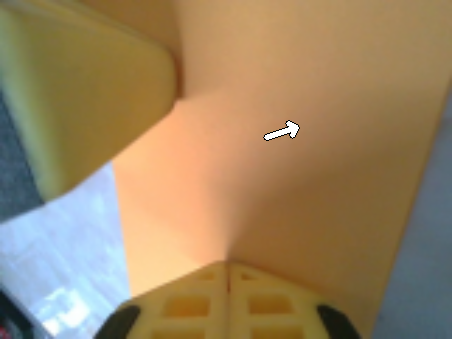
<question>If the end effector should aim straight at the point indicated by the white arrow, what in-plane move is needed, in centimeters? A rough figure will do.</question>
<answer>Move the gripper 2 cm to the right and 5 cm up.</answer>
